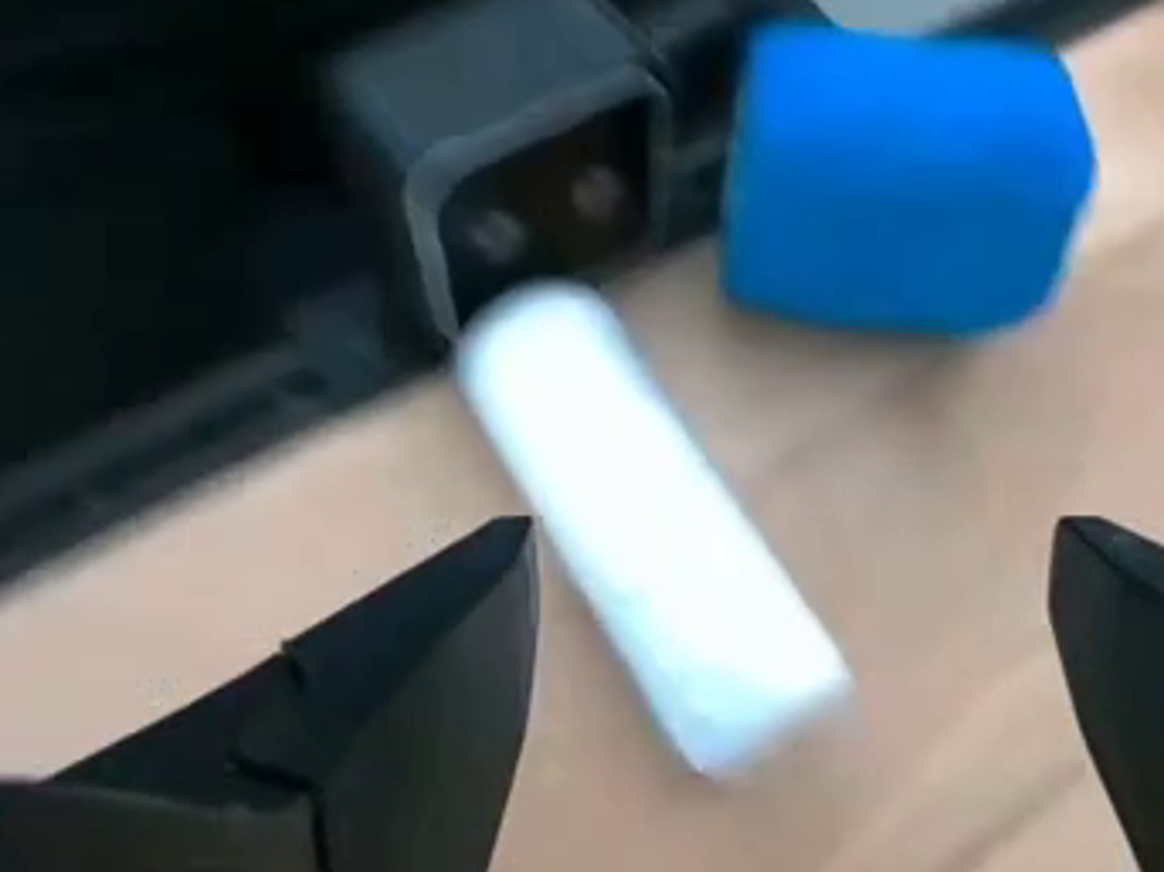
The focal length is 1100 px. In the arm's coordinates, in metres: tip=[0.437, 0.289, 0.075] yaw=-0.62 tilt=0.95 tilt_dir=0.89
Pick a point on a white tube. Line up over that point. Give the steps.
White tube: pixel (721, 639)
Where the gripper would land: (737, 683)
Error right in the image: about -0.003 m
Error up in the image: about 0.005 m
Image right, in the arm's axes = (cos(yaw), sin(yaw)) = (cos(-0.62), sin(-0.62)) = (0.814, -0.581)
Image up, in the arm's axes = (-sin(yaw), cos(yaw)) = (0.581, 0.814)
Move = error right * image right + error up * image up = -0.003 * (0.814, -0.581) + 0.005 * (0.581, 0.814) = (0.000, 0.006) m
Goal = tip + move = (0.437, 0.289) + (0.000, 0.006) = (0.437, 0.295) m
Distance to move = sqrt(0.000^2 + 0.006^2) = 0.006 m
Already lined up (within 0.02 m)? 0.006 < 0.02, so yes
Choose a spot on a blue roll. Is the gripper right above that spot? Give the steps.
Blue roll: pixel (907, 184)
Where the gripper would land: (737, 683)
Error right in the image: about 0.027 m
Error up in the image: about 0.077 m
Image right, in the arm's axes = (cos(yaw), sin(yaw)) = (cos(-0.62), sin(-0.62)) = (0.814, -0.581)
Image up, in the arm's axes = (-sin(yaw), cos(yaw)) = (0.581, 0.814)
Move = error right * image right + error up * image up = 0.027 * (0.814, -0.581) + 0.077 * (0.581, 0.814) = (0.067, 0.047) m
Goal = tip + move = (0.437, 0.289) + (0.067, 0.047) = (0.504, 0.336) m
Distance to move = sqrt(0.067^2 + 0.047^2) = 0.082 m
Lined up (within 0.02 m)? 0.082 >= 0.02, so no
